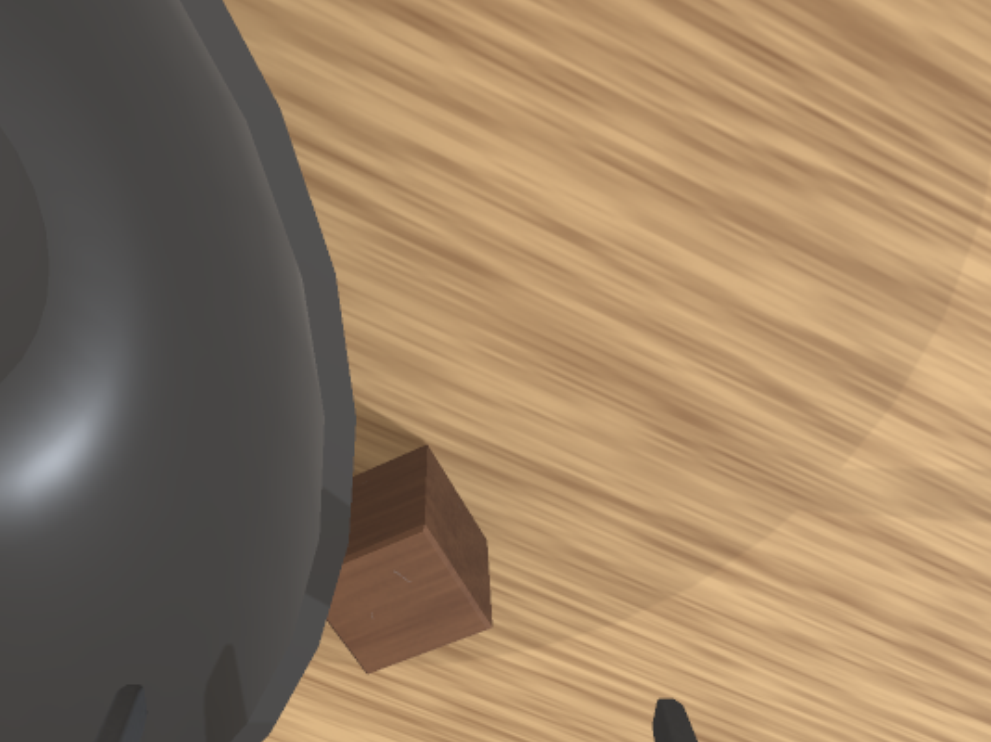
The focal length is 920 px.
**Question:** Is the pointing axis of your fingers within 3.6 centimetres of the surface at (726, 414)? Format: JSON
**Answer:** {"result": false}

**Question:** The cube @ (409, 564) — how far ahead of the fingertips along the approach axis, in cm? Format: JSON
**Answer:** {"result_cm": 2.7}

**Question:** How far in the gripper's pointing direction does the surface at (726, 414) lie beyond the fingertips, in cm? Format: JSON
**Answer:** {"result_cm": 4.8}

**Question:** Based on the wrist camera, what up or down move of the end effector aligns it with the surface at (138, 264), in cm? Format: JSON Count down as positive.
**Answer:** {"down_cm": -4.1}

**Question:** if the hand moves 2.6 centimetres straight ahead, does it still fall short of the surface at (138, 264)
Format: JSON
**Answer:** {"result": true}

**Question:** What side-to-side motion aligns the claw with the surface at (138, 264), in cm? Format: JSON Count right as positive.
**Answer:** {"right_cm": -3.9}

